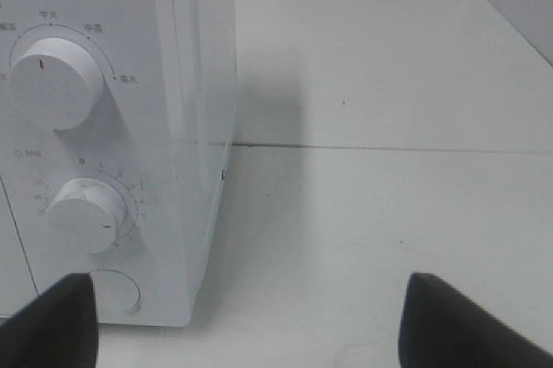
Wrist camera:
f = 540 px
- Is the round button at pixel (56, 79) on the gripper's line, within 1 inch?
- nope
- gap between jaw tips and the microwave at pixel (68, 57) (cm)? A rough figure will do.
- Approximately 16 centimetres.
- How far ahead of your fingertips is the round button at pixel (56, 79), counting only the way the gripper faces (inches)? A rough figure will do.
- 5 inches from the fingertips.
